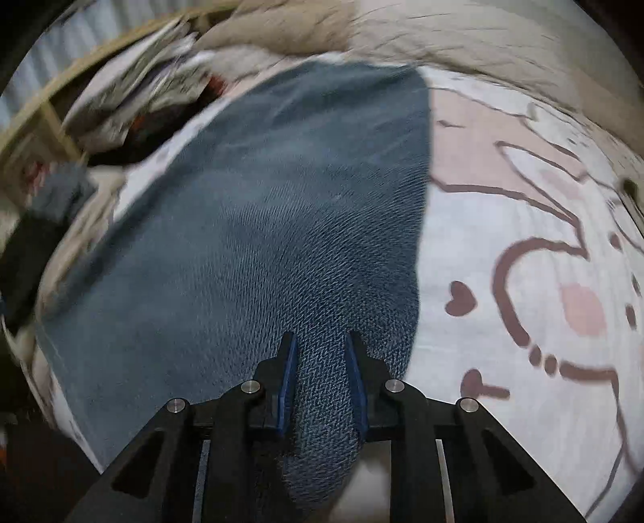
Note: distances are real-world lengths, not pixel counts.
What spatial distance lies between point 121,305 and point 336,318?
17.8cm

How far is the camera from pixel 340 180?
6.72 inches

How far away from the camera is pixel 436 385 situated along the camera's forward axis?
0.11 metres

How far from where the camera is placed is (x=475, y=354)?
0.373ft

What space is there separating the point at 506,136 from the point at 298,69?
302mm

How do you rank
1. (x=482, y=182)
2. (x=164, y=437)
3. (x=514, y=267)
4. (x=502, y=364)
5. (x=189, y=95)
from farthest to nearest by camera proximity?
(x=189, y=95)
(x=482, y=182)
(x=514, y=267)
(x=502, y=364)
(x=164, y=437)

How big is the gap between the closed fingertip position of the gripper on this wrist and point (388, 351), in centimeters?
3.4

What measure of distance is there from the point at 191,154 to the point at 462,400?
0.30 m

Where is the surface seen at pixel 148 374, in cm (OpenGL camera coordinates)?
(-11.4, -6.5, -12.1)

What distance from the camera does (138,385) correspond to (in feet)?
0.39

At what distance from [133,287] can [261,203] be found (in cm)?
12.9

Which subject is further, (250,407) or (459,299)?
(459,299)

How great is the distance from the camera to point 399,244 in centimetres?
14.3

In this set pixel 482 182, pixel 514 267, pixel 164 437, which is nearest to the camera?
pixel 164 437

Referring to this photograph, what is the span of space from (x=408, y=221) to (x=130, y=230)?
25.4cm

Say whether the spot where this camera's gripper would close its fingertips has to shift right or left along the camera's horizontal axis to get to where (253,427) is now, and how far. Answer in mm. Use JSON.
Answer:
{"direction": "left", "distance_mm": 22}

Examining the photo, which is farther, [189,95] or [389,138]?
[189,95]

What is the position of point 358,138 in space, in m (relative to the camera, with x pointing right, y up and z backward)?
(0.030, 0.119, -0.192)

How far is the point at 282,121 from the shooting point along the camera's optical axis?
0.23 m

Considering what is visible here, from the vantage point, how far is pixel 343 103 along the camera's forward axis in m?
0.22

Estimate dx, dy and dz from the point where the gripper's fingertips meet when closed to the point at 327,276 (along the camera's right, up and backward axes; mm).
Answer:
(0, 36, -4)

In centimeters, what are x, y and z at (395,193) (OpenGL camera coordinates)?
(4.9, 5.6, -15.9)

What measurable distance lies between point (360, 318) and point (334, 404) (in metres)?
0.04

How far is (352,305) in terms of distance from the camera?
0.12 meters

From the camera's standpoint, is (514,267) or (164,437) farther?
(514,267)

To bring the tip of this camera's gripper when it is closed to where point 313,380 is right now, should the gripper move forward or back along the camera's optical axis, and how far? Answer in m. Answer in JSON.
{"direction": "back", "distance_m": 0.025}

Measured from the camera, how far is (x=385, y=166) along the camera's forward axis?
0.564 feet
